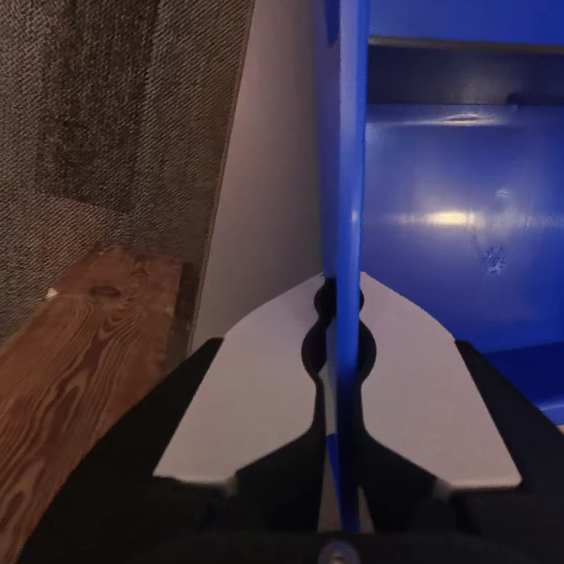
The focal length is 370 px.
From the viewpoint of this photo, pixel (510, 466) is 5.8 centimetres away.
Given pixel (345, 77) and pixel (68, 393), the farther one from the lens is pixel (68, 393).
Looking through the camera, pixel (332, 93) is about 9.3 centimetres away.
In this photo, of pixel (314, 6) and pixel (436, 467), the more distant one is pixel (314, 6).
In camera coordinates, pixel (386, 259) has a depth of 18.3 centimetres.
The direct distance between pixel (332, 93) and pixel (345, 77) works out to 1.9 centimetres.
